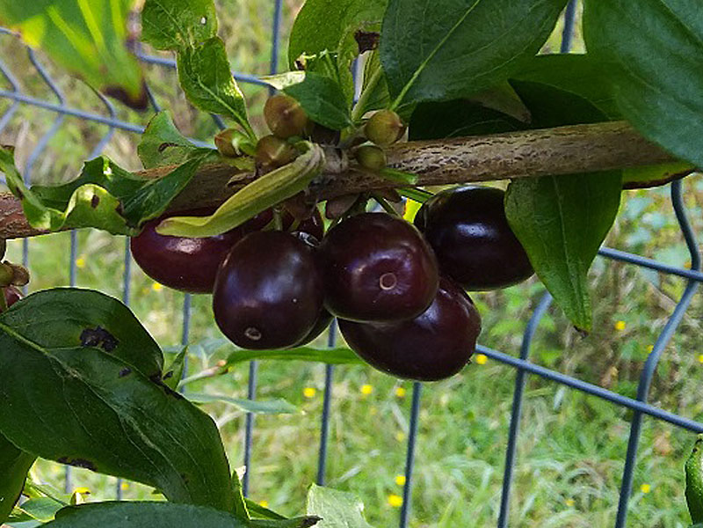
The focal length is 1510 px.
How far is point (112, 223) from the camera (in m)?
0.21
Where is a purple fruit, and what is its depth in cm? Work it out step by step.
Pixel: (420, 337)
Opposite edges: (357, 353), (480, 323)
Size in the image = sqrt((480 - 357)^2 + (353 - 323)^2) = 127 px
Actual size ≈ 2.0 cm
Depth = focal length * actual size / size in the image = 1510 * 2.0 / 127 = 23.8 cm
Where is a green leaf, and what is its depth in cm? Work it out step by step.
Pixel: (563, 209)
Opposite edges: (554, 89), (577, 326)
Size in the image = sqrt((577 - 554)^2 + (326 - 89)^2) = 238 px
Actual size ≈ 3.8 cm
Depth = focal length * actual size / size in the image = 1510 * 3.8 / 238 = 24.1 cm
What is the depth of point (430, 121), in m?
0.24
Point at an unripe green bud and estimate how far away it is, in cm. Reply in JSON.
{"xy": [285, 116], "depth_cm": 22.4}
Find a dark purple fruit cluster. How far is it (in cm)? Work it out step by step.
Pixel: (353, 278)
Opposite edges: (149, 275), (529, 275)
Size in the image = 529 - 149 = 380 px
Actual size ≈ 5.8 cm
Depth = focal length * actual size / size in the image = 1510 * 5.8 / 380 = 23.0 cm
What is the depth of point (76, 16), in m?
0.20
